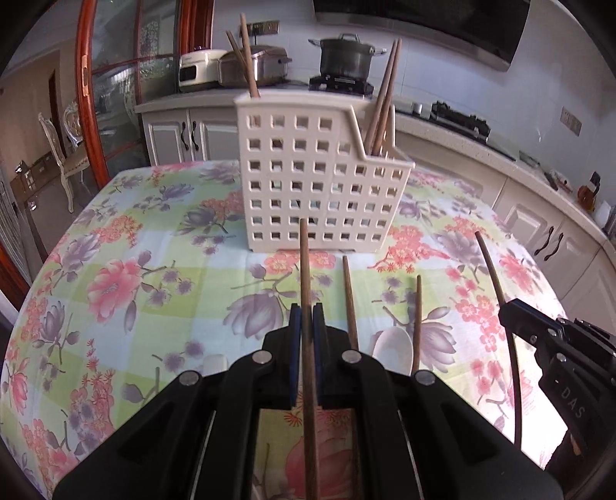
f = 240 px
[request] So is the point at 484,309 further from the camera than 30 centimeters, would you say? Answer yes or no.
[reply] No
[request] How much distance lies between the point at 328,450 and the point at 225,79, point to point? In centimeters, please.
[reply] ~115.9 centimeters
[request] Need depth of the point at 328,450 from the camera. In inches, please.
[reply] ~4.4 inches
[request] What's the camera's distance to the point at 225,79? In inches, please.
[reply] ~30.7 inches
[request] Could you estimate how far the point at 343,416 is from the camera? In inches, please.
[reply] ~5.2 inches
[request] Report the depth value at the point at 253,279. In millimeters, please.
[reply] ~214 millimeters
